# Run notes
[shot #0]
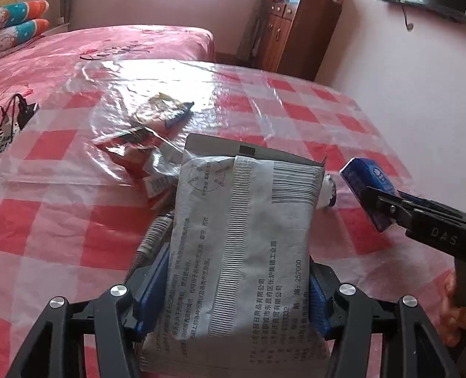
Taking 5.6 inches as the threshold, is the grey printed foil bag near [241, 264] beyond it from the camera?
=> no
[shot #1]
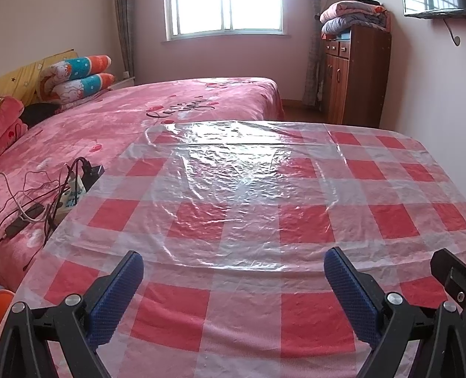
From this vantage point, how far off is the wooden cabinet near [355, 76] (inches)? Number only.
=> 48.6
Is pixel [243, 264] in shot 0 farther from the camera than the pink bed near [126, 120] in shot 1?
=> no
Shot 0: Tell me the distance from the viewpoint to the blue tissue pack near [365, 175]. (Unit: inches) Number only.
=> 7.1
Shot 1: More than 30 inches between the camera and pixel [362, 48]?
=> yes
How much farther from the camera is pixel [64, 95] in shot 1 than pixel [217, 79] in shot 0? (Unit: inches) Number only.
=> 39.4
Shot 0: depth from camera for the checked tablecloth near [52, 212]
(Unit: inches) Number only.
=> 5.7
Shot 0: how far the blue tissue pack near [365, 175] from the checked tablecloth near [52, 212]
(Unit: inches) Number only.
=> 10.9
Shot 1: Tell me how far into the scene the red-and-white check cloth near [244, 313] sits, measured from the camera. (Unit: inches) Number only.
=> 6.1
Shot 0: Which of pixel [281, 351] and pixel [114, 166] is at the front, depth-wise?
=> pixel [281, 351]
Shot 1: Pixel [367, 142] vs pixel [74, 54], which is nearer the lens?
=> pixel [367, 142]
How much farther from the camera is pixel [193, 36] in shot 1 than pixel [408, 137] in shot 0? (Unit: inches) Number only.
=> 60.2
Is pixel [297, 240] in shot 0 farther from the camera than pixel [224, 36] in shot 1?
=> no
